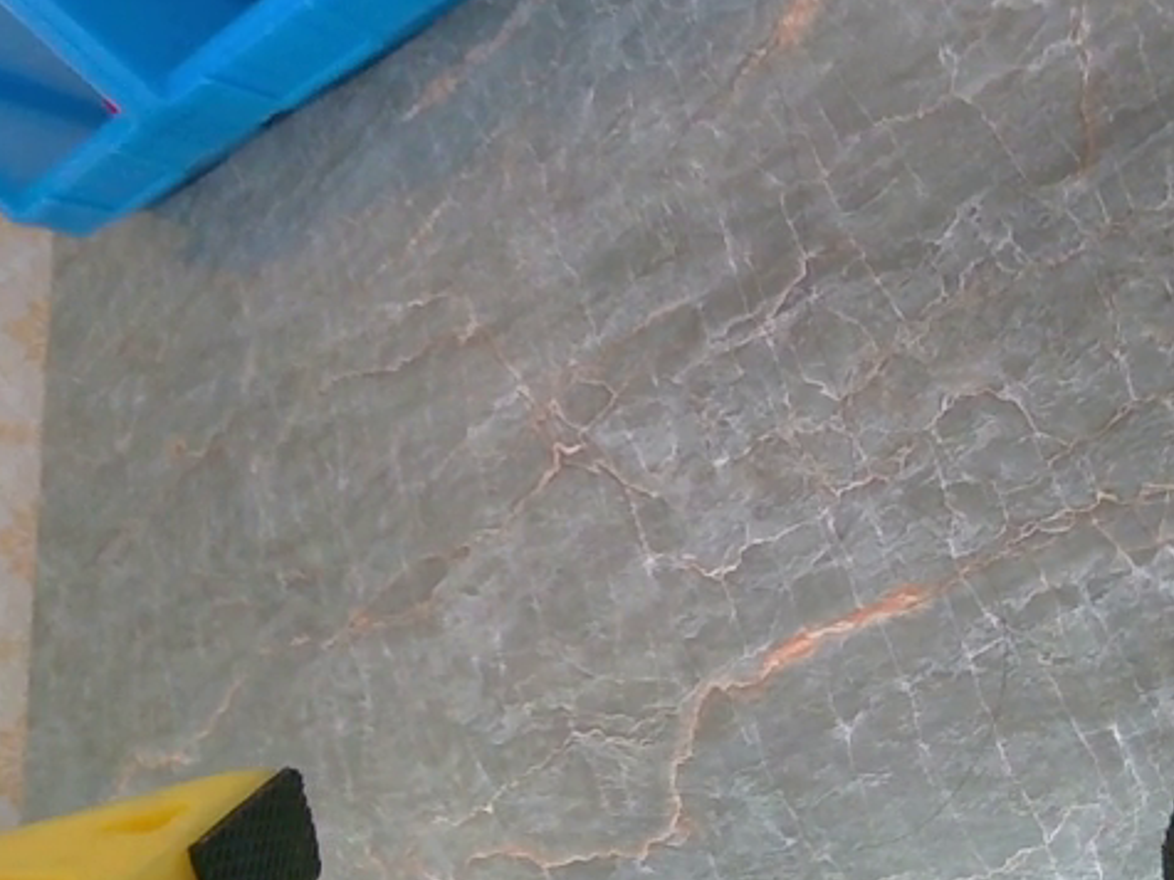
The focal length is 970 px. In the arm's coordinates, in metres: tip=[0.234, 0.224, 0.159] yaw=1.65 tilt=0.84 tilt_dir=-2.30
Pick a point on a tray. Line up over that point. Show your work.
Tray: at (169, 28)
Where the gripper would land: (1147, 678)
Gap right in the image ≈ -0.353 m
Gap up in the image ≈ 0.245 m
Image right, in the arm's axes = (cos(yaw), sin(yaw)) = (cos(1.65), sin(1.65)) = (-0.079, 0.997)
Image up, in the arm's axes = (-sin(yaw), cos(yaw)) = (-0.997, -0.079)
Move = gap right × image right + gap up × image up = -0.353 × (-0.079, 0.997) + 0.245 × (-0.997, -0.079) = (-0.216, -0.371) m
Goal = tip + move = (0.234, 0.224) + (-0.216, -0.371) = (0.018, -0.147) m
Distance to move = √((-0.216)² + (-0.371)²) = 0.429 m
Lined up before moving (within 0.02 m)? 0.429 ≥ 0.02, so no
